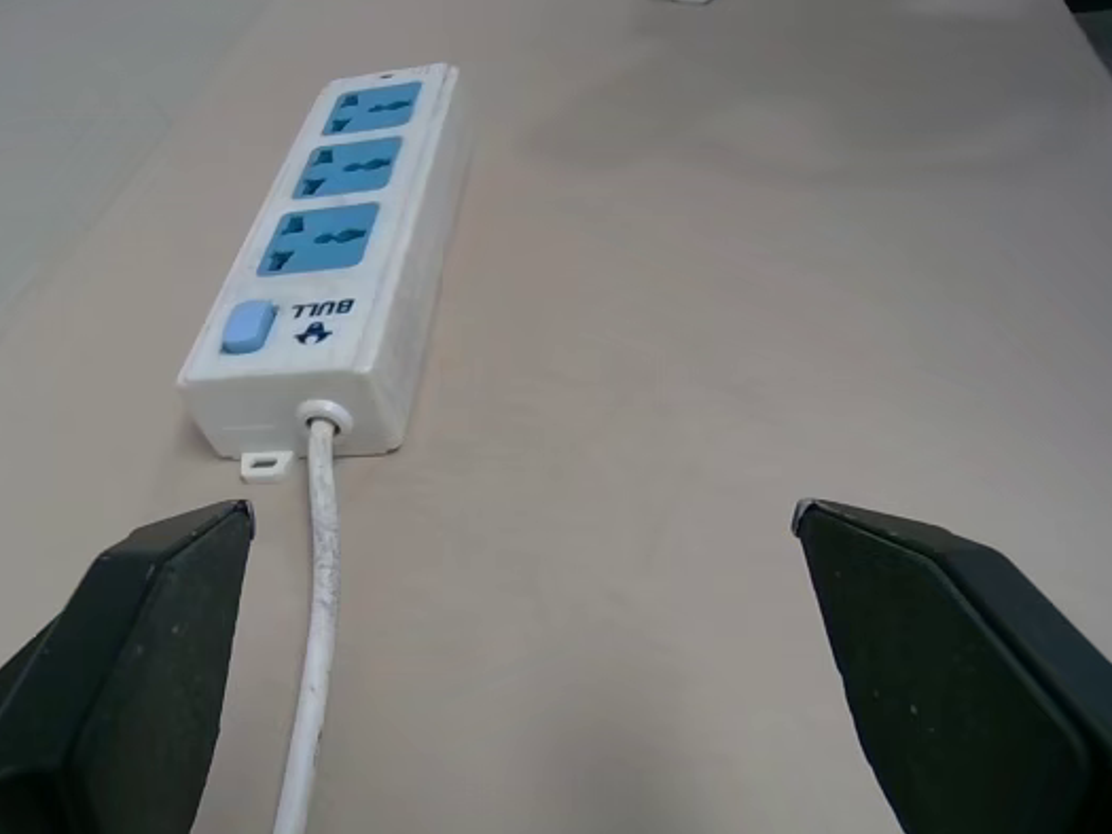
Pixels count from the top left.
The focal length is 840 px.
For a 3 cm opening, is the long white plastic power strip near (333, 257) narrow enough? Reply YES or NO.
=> NO
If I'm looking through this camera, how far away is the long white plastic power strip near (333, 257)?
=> Approx. 24.3 cm
